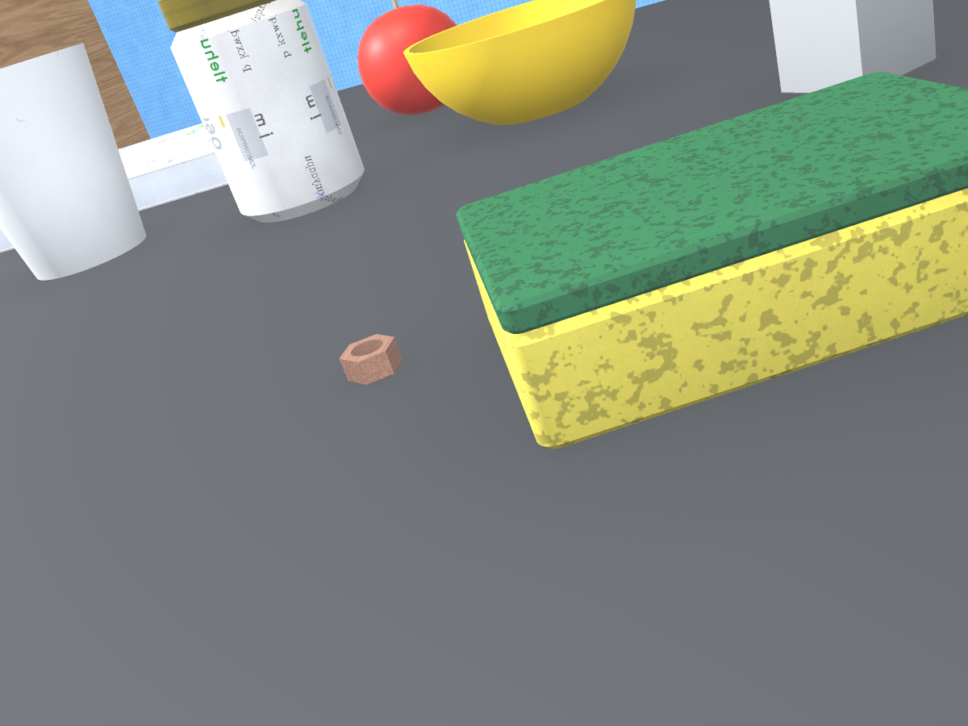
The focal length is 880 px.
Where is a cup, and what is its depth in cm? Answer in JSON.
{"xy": [61, 168], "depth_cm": 40.1}
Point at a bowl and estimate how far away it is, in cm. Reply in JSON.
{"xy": [524, 58], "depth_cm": 39.1}
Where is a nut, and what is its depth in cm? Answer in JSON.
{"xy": [371, 359], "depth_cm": 21.5}
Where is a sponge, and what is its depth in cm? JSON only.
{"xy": [728, 254], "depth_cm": 15.4}
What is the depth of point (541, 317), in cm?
15.4
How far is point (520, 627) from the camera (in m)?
0.129
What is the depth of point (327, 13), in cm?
350.2
